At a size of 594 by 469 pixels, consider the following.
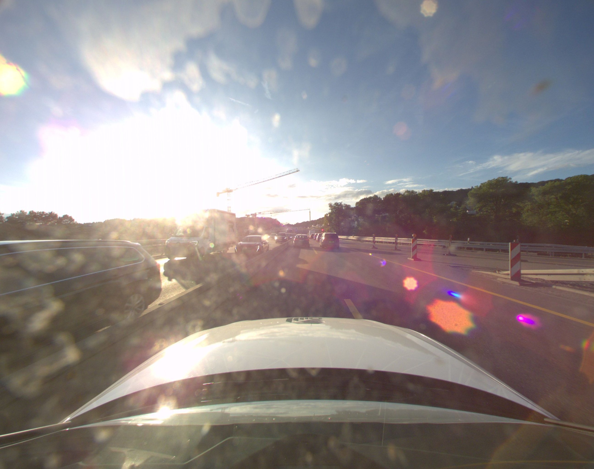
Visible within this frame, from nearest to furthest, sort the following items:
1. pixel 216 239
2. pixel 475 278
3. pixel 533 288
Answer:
pixel 533 288 < pixel 475 278 < pixel 216 239

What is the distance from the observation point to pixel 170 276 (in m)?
4.85

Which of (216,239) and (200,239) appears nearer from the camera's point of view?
(200,239)

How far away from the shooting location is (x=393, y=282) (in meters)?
6.69

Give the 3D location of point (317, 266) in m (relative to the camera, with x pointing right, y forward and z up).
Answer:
(0.70, 9.88, -1.48)

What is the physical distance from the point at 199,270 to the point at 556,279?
12445 millimetres

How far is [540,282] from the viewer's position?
242 inches

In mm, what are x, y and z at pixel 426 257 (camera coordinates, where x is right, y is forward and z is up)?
(7653, 13543, -1456)

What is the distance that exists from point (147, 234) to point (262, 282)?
29.6 meters

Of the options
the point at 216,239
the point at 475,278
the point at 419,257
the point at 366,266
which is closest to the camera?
the point at 475,278

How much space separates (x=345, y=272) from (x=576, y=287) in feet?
19.7

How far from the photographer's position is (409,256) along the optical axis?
14.2m

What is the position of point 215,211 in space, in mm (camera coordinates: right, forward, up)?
(-6016, 15704, 1515)

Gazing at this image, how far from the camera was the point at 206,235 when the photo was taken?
14.8m

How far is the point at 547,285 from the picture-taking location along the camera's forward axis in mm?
5946

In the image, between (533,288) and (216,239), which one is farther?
(216,239)

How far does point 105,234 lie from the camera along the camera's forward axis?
23326 millimetres

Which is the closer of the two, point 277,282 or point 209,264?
point 277,282

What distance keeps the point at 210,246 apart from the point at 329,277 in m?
10.0

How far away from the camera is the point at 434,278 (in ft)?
23.9

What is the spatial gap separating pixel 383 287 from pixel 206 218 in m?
12.7

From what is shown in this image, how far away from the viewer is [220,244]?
1614cm

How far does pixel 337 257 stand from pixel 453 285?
321 inches
